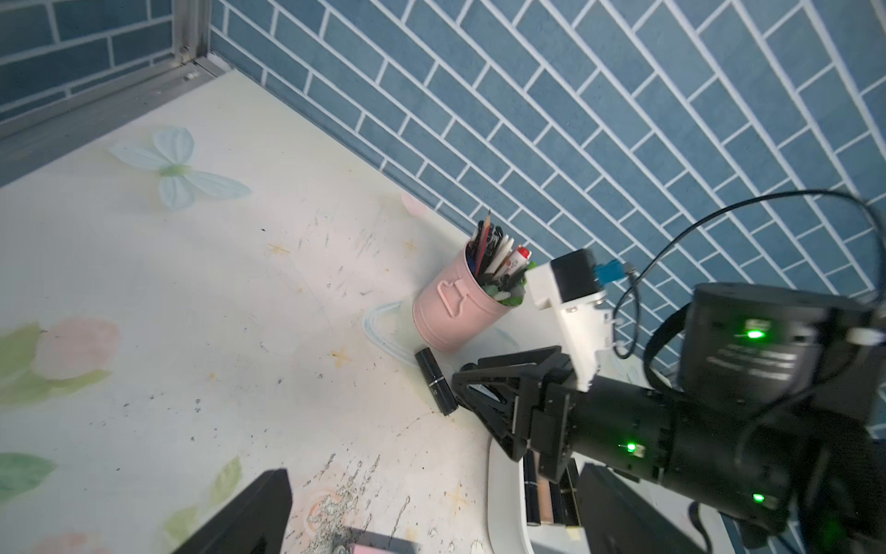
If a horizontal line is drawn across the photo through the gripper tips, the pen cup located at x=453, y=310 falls above it.
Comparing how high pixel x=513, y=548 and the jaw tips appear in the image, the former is lower.
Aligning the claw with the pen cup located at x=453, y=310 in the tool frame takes 2.4 cm right and 8.8 cm down.
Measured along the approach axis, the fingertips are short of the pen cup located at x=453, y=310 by 25.2 cm.
